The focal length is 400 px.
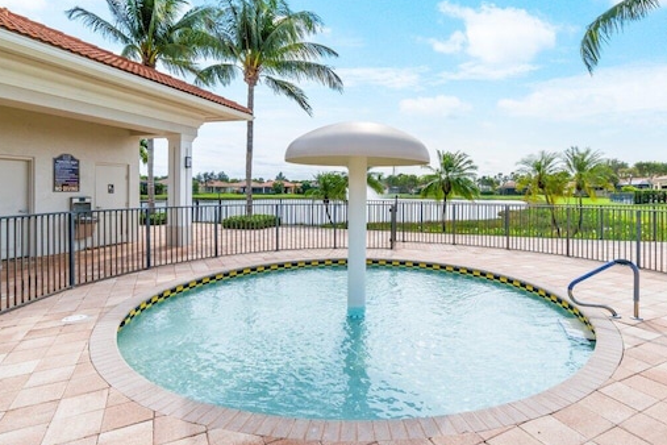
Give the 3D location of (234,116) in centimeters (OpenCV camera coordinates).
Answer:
(-268, -290, 1111)

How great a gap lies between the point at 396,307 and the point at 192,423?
4.07 m

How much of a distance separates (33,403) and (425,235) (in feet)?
38.0

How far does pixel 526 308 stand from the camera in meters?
6.08

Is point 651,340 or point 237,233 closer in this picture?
point 651,340

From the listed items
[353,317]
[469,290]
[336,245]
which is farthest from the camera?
[336,245]

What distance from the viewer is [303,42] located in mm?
16107

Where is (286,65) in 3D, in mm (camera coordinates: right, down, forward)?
(-1900, -6419, 16455)

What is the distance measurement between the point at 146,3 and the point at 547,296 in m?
16.3

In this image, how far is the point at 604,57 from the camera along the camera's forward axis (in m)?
12.1

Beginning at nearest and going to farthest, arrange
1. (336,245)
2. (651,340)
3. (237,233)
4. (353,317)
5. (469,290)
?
(651,340) < (353,317) < (469,290) < (336,245) < (237,233)

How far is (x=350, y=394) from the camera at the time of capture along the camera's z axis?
147 inches

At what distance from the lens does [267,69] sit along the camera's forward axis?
16455 millimetres

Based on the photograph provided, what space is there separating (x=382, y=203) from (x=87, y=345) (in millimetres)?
8521

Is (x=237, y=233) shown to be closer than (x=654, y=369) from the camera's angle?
No

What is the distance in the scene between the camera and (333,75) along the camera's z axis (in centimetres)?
1716

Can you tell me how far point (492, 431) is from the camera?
8.57 ft

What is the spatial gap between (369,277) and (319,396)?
4.77 m

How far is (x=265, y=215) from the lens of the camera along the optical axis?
16148 mm

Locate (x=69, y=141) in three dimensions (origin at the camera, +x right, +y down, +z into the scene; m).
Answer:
(-6.25, -1.93, 9.79)

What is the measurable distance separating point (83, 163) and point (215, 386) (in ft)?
28.3

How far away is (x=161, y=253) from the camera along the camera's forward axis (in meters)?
9.57

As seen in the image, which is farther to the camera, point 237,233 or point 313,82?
point 313,82
